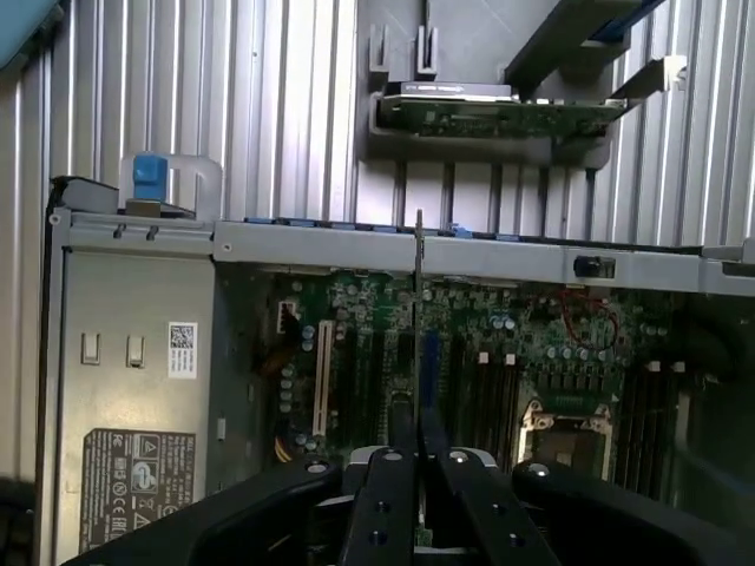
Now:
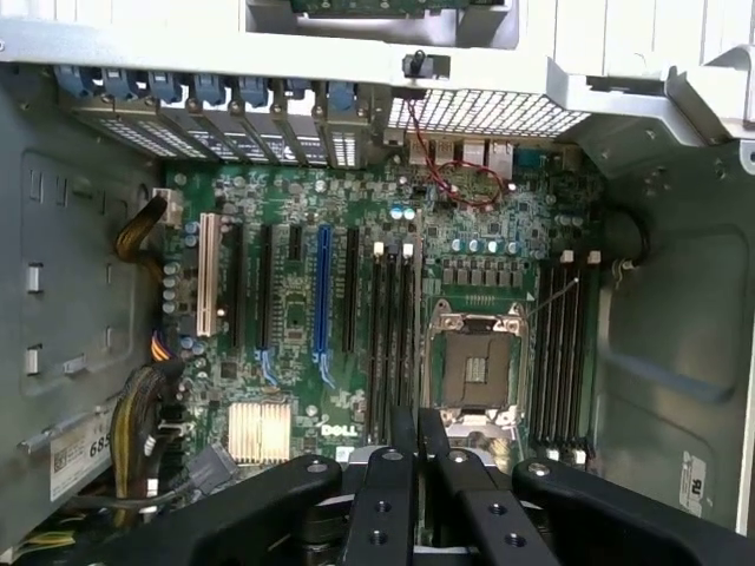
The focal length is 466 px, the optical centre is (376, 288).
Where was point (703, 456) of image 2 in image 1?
out of view
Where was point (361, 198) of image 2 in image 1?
[464, 307]
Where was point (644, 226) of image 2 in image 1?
[733, 350]
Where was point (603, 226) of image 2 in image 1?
[686, 337]
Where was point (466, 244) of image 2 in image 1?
[559, 351]
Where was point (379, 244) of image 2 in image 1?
[484, 354]
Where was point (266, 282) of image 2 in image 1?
[375, 383]
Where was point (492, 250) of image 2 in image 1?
[583, 357]
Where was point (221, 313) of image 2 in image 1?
[335, 413]
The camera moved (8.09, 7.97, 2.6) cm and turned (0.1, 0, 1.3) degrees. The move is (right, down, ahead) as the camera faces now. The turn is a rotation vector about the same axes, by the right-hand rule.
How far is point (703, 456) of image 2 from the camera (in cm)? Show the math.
Same point in image 1: out of view, so can't triangulate
Depth ≈ 24.8 cm
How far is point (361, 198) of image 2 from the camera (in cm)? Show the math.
Same point in image 1: (464, 307)
Lens distortion: small
With the camera's turn undone = (464, 307) rotated by (-0.1, 0, -1.3) degrees = (464, 306)
Parallax in y = 306 − 198 = 108 px
Pixels from centre = 306 − 288 = 18 px
Depth = (focal length × move down − pixels from centre × move ahead) / parallax = (466 × 7.97 − 18 × 2.6) / 108 = (3714.02 − 46.8) / 108 = 3667.22 / 108 = 34.0 cm
